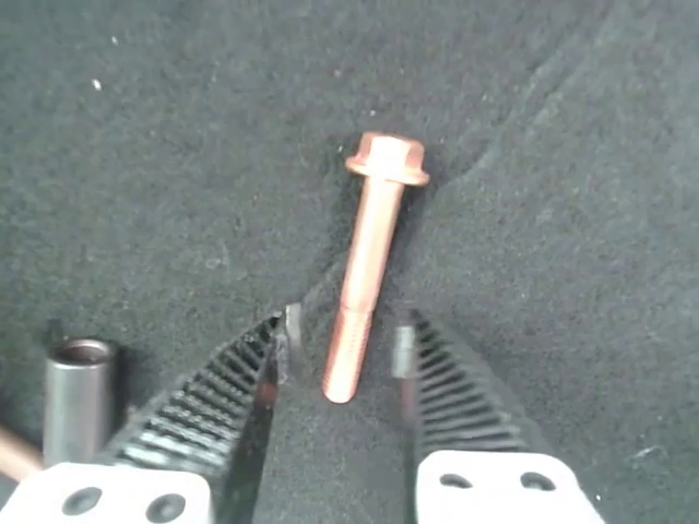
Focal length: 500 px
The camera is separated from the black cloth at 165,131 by 122 mm.
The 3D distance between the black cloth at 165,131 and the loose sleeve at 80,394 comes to 70 mm.
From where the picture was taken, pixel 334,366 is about 132 mm away.
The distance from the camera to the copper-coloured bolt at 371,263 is 122 mm.
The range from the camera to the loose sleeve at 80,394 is 128 mm.
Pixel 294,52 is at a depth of 117 mm.
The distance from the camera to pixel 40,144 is 124 mm.
